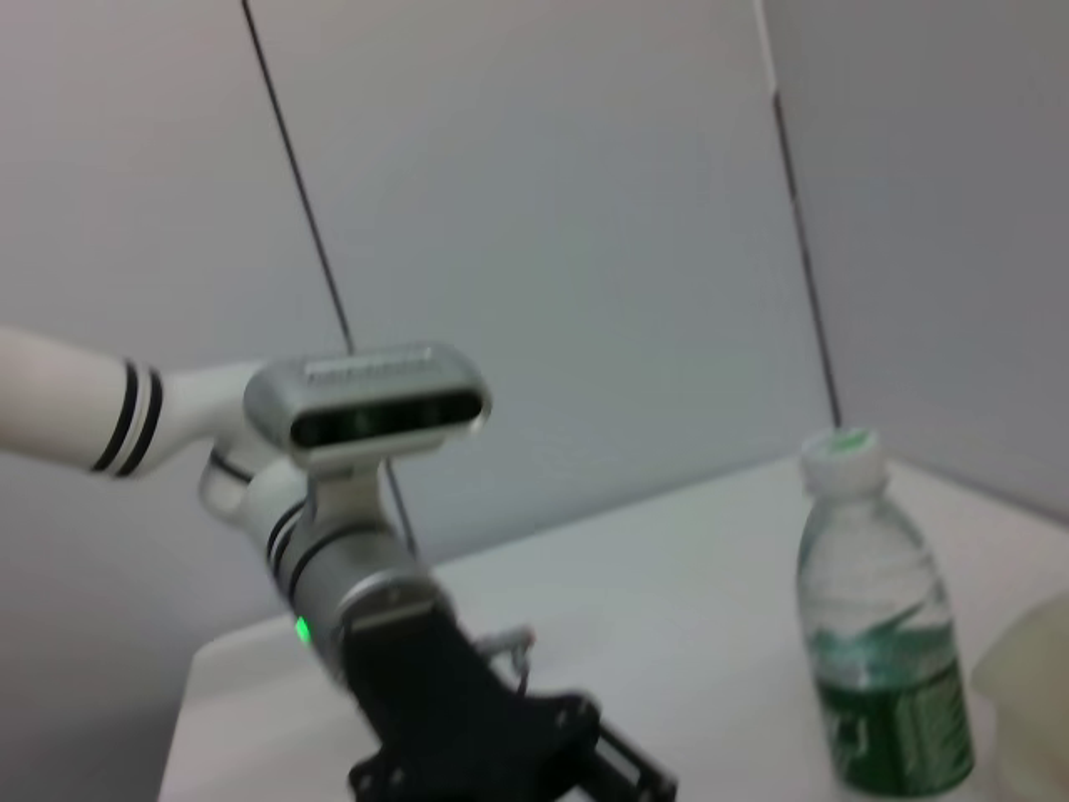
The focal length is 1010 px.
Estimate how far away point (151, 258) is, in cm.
79.9
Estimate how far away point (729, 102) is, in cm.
85.3
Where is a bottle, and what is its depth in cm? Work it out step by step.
Location: (876, 659)
Edges: (801, 630), (949, 600)
Apparent size = sqrt((949 - 801)^2 + (630 - 600)^2) = 151 px
Physical size ≈ 5.8 cm
Distance from the camera = focal length * physical size / apparent size = 1010 * 5.8 / 151 = 38.8 cm
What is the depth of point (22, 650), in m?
0.829
